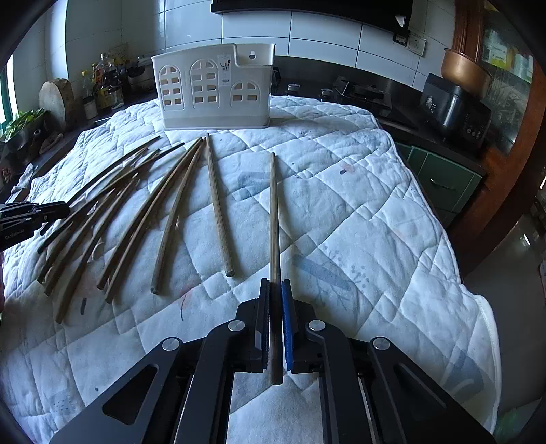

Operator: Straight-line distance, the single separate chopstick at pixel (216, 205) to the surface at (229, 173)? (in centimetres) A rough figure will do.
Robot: 6
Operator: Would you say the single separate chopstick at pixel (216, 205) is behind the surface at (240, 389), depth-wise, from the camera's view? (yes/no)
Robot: Yes
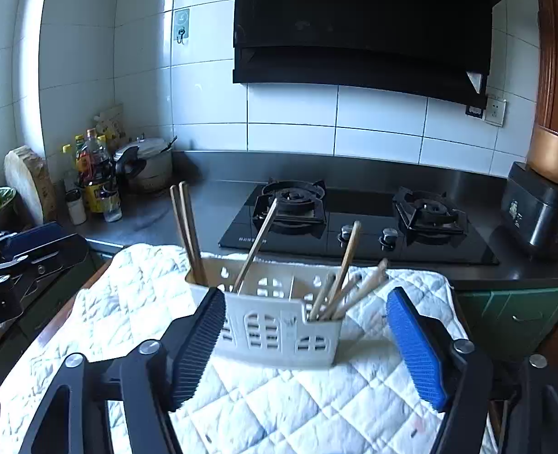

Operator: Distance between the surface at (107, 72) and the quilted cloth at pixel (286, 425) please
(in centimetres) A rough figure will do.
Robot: 137
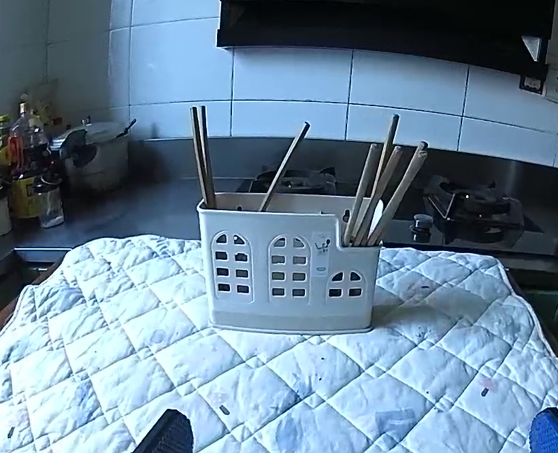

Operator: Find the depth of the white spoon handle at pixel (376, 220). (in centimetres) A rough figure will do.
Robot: 42
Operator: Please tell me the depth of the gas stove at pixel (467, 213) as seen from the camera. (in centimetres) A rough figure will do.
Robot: 89
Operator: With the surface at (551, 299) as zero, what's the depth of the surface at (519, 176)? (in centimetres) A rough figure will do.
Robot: 42
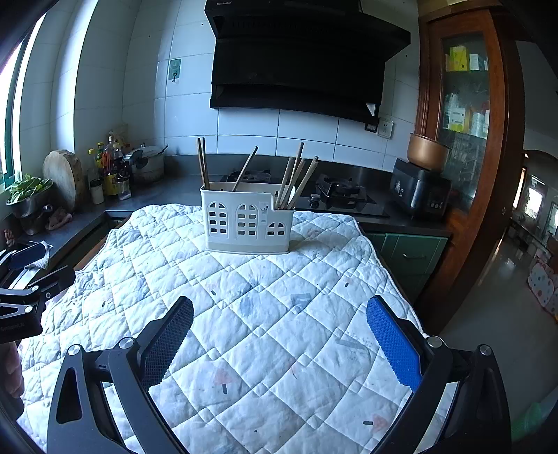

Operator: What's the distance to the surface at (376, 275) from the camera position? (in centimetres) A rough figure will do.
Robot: 43
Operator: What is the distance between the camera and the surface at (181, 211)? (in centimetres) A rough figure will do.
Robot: 64
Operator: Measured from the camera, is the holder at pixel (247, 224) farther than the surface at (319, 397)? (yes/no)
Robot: Yes
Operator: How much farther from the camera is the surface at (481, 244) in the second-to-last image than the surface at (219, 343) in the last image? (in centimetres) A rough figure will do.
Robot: 50
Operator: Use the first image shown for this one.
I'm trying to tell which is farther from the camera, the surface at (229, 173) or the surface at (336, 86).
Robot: surface at (336, 86)
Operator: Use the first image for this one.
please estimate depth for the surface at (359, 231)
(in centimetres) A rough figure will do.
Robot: 18
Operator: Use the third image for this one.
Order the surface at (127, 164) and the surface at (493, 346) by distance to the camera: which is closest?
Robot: surface at (493, 346)
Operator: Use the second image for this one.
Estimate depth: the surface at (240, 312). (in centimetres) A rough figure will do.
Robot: 32
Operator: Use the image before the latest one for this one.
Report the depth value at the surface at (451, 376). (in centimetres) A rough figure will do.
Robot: 38
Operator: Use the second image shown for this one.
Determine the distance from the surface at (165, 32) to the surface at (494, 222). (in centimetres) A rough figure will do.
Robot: 144
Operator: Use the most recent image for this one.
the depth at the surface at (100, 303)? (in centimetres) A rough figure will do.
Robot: 28
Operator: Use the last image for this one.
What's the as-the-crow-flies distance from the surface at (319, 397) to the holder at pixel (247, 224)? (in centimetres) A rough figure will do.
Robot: 34
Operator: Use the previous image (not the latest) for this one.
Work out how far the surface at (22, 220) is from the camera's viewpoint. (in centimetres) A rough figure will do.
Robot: 92
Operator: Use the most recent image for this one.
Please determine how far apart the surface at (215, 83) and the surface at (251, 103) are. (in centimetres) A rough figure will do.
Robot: 22
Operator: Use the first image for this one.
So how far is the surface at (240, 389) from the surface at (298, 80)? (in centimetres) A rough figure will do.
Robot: 107
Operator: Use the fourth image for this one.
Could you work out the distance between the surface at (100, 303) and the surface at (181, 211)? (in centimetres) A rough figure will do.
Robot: 41
